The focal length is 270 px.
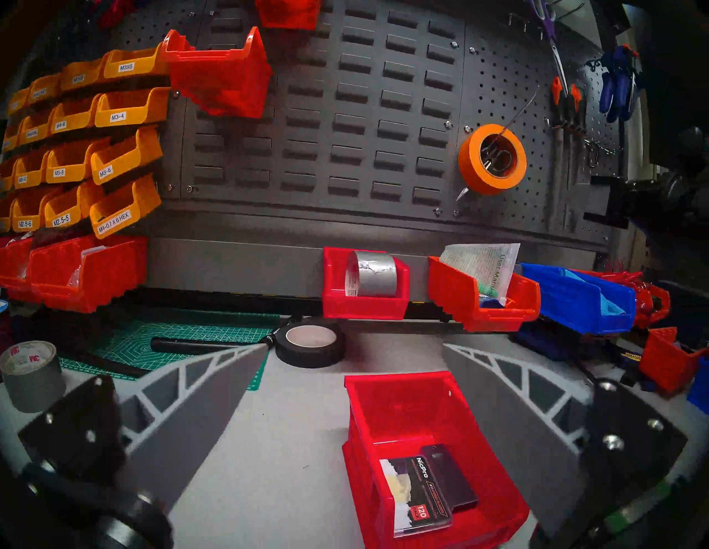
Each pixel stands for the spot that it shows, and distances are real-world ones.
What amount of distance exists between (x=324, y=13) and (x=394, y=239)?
0.406 metres

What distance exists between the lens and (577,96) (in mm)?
438

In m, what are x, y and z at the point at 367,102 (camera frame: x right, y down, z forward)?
(0.023, -0.284, 0.418)

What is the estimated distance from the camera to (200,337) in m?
0.423

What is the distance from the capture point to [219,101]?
310mm

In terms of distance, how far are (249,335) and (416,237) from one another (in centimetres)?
34.8

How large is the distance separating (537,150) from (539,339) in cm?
36.9

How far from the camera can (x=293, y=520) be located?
0.558ft

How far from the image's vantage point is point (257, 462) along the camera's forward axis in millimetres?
218

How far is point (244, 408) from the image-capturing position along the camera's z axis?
0.283 meters

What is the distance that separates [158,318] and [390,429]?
1.519ft

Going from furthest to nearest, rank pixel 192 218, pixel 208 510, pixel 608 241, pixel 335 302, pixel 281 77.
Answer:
pixel 608 241, pixel 192 218, pixel 281 77, pixel 335 302, pixel 208 510

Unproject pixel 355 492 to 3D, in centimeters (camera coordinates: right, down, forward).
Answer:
(0.1, 17.2, 19.4)

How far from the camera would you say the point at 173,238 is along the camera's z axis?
1.295ft

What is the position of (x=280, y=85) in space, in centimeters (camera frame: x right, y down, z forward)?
(-11.6, -30.2, 39.1)

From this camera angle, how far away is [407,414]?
248 mm

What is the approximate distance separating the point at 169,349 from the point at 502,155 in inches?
24.24

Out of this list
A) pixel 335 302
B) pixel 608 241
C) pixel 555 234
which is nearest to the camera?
pixel 335 302

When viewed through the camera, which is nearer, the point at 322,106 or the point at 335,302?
the point at 335,302

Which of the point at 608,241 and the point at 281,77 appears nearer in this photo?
the point at 281,77

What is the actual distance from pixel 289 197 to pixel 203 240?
166 mm

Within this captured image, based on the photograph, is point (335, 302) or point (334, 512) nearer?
point (334, 512)

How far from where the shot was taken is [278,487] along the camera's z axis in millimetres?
196
